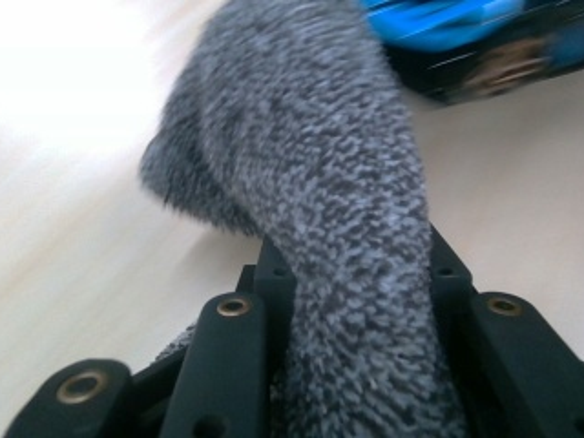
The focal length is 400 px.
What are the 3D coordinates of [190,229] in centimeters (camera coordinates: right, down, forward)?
(-3.9, 0.4, 15.4)

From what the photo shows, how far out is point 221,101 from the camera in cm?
8.3

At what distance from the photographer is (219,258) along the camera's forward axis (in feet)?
0.483

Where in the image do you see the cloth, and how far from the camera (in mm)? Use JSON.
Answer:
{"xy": [323, 210], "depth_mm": 66}

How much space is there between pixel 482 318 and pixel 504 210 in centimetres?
9.9

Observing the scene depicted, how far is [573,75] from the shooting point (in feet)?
0.581

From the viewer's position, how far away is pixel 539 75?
133mm

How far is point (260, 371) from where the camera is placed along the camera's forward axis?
0.180 ft

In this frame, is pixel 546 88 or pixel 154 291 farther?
pixel 546 88

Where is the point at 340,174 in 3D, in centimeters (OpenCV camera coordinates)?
(0.8, -0.8, 6.8)

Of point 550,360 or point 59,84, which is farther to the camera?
point 59,84

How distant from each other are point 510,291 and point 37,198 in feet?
0.606

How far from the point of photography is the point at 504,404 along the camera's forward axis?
51mm

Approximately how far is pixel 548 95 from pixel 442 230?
0.088 metres

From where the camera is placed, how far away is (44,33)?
20.8 cm

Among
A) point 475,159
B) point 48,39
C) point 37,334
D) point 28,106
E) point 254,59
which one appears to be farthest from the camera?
point 48,39

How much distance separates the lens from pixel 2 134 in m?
0.179

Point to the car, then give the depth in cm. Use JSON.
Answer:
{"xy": [469, 35], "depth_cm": 12.6}
